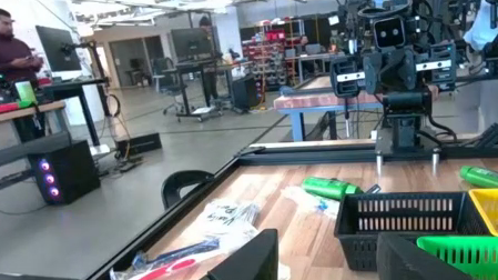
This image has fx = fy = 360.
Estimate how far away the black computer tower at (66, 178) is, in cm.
292.8
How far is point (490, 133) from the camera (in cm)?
67.0
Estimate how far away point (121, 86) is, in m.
4.55
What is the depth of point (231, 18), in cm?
435.3
